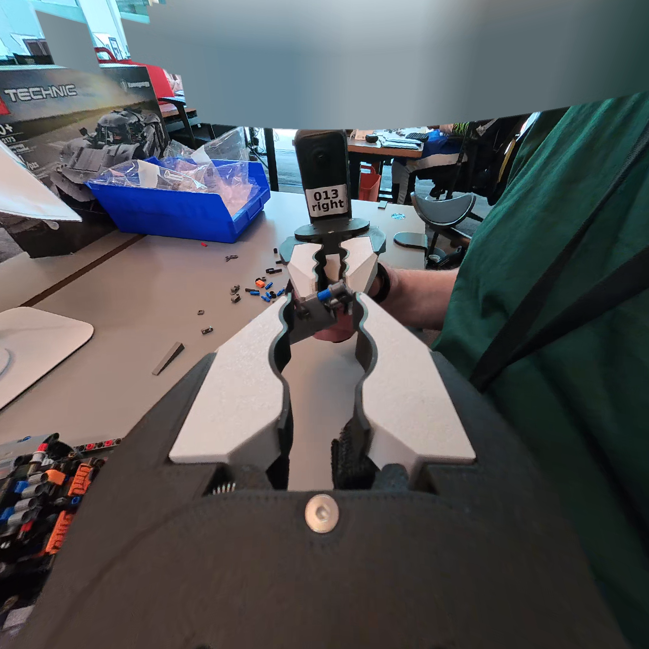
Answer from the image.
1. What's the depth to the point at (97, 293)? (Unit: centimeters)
about 44.1cm
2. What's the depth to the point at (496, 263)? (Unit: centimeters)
about 24.2cm
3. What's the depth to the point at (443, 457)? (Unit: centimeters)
about 6.2cm
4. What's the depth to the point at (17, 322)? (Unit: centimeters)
about 38.6cm
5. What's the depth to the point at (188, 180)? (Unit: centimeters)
about 49.9cm
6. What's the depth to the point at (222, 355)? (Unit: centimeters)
about 9.2cm
